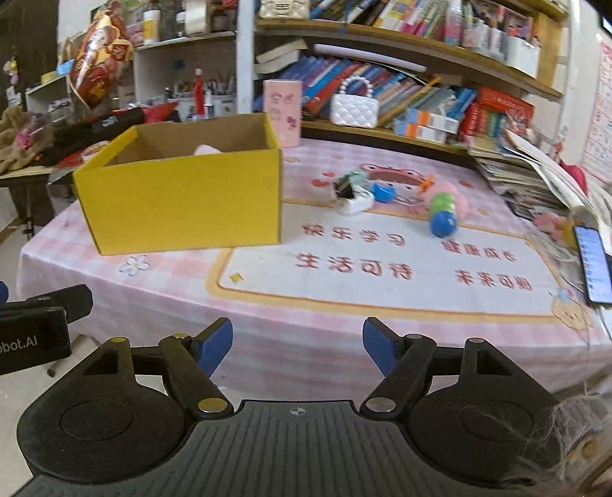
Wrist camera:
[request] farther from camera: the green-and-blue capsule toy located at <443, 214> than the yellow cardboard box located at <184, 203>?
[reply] yes
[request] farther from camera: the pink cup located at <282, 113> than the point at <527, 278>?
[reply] yes
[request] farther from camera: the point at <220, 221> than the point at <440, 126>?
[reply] no
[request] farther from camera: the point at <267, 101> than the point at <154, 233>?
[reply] yes
